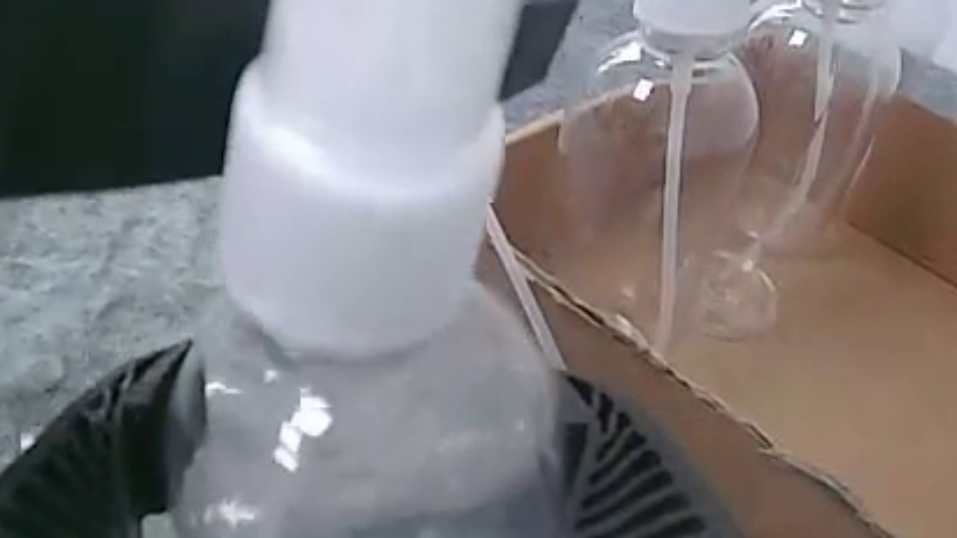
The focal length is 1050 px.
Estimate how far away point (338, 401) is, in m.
0.099
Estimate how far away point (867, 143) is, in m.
0.281
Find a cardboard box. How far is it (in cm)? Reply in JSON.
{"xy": [911, 446], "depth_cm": 27.8}
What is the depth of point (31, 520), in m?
0.092
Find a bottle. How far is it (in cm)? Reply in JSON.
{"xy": [662, 124], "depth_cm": 23.0}
